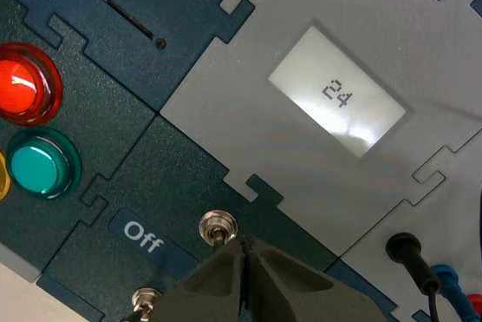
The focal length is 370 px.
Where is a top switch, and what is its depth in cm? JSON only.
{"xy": [218, 225], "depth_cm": 16.0}
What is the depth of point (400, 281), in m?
0.164
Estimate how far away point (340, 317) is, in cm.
7.6
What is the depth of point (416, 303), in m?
0.166
